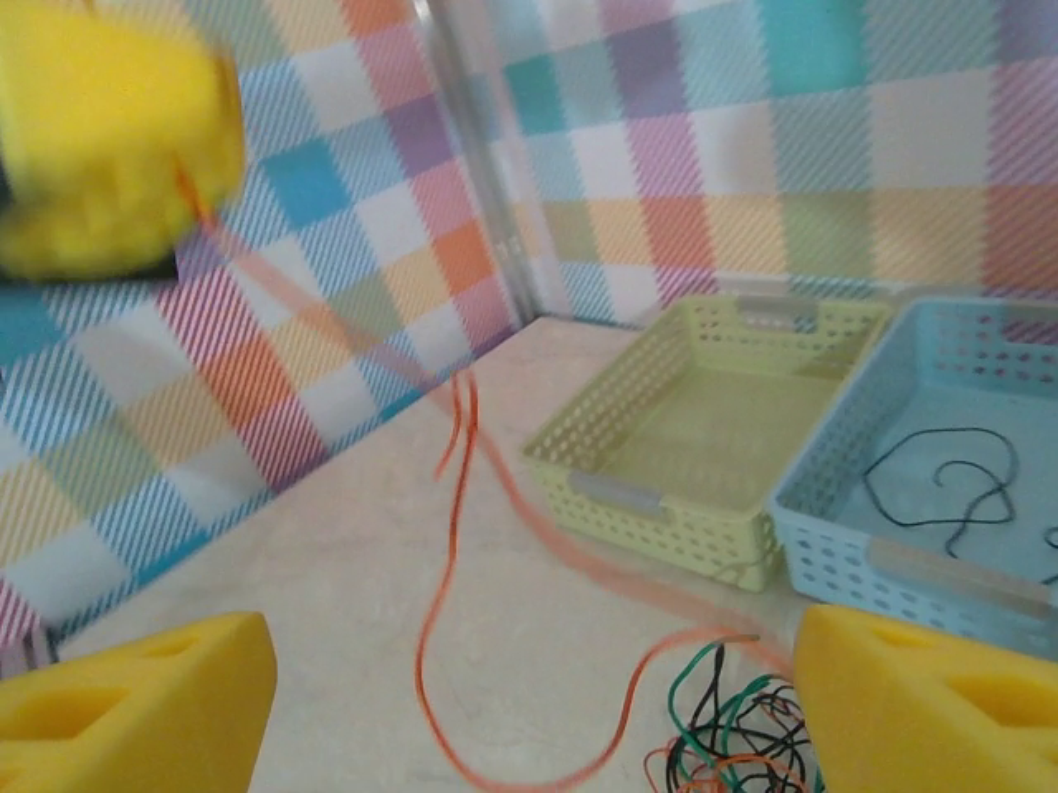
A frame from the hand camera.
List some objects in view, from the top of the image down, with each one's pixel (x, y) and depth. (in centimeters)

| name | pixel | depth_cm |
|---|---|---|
| blue plastic basket | [944, 362] | 55.4 |
| yellow plastic basket | [675, 453] | 59.9 |
| black wire | [1000, 488] | 45.4 |
| black wire | [706, 726] | 37.5 |

